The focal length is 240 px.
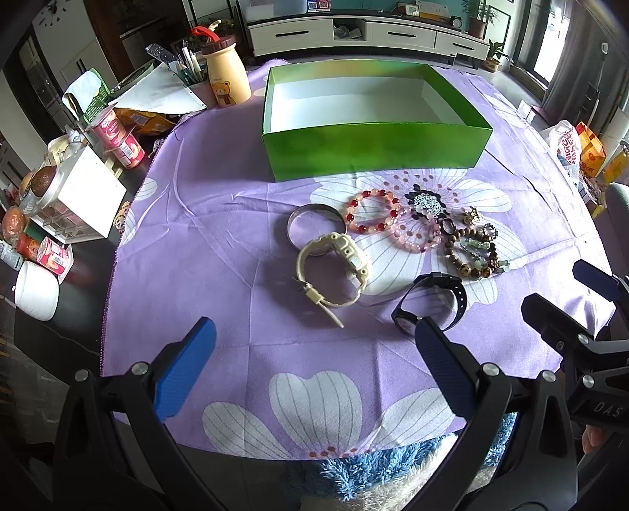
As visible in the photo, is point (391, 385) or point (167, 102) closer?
point (391, 385)

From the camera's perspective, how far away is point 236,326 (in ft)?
0.69

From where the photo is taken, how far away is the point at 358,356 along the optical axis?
0.19 m

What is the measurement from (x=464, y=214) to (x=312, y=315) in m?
0.21

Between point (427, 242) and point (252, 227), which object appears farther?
point (252, 227)

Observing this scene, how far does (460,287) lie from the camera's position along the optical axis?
0.635 feet

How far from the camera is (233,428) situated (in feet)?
0.54

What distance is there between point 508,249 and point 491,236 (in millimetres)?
29

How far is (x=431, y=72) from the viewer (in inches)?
11.75

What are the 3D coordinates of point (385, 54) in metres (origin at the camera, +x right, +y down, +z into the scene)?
(0.569, -1.563, 1.415)

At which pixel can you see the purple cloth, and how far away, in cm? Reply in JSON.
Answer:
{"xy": [220, 244], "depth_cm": 24.9}

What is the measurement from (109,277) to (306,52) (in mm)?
1942

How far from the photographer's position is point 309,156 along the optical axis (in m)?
0.25

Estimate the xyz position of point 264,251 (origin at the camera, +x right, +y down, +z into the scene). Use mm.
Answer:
(-50, 2, 241)

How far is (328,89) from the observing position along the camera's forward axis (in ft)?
1.16

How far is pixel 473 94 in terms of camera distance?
1.256ft

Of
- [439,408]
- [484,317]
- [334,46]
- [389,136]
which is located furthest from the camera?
[334,46]

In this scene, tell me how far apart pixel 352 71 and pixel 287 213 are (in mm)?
283
